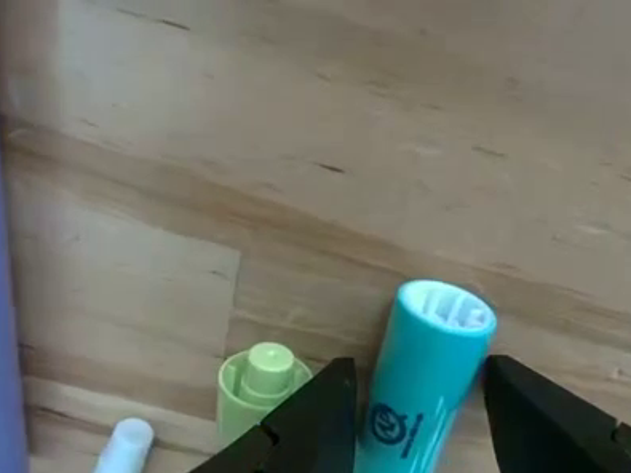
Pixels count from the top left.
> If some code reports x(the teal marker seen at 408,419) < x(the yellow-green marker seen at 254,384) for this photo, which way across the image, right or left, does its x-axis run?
left
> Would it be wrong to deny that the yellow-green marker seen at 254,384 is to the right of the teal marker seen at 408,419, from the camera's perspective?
no
